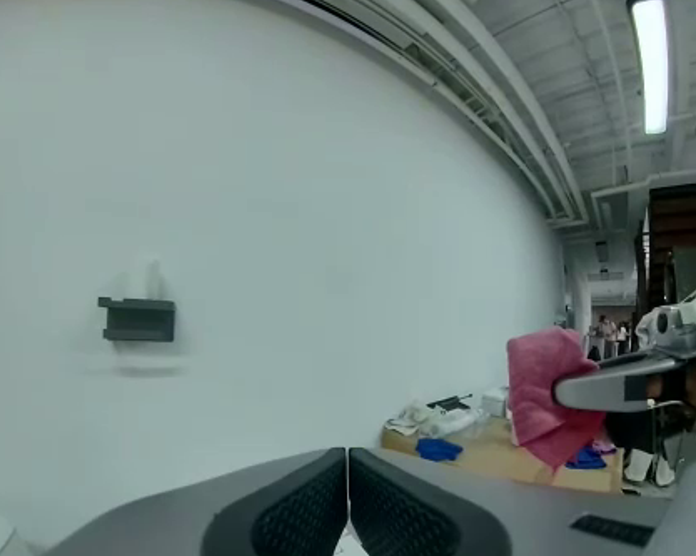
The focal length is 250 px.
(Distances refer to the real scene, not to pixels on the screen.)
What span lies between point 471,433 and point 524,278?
64.22 inches

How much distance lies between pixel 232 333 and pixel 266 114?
0.715 m

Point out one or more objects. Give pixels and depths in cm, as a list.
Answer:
- white wall (237, 151): 71.1 cm

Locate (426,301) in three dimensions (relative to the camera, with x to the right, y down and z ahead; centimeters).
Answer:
(35.0, 9.8, 109.4)

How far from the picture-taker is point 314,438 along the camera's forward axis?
699 mm

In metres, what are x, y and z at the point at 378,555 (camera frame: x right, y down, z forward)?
(0.012, 0.104, 0.060)

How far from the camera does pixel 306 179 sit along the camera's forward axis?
831 millimetres

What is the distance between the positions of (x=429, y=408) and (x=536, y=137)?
2213 millimetres

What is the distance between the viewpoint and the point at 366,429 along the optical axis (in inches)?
32.16

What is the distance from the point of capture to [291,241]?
769 millimetres

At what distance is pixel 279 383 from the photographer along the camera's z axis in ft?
2.209

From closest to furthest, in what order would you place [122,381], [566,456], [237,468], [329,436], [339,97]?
[566,456], [122,381], [237,468], [329,436], [339,97]

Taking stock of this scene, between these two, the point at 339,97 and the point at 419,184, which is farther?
the point at 419,184

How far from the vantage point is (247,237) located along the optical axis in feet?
2.276

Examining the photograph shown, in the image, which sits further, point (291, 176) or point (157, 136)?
point (291, 176)

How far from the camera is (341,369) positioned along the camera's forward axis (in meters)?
0.799

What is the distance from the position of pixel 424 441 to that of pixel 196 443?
72.0 centimetres

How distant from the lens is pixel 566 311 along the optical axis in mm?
2546
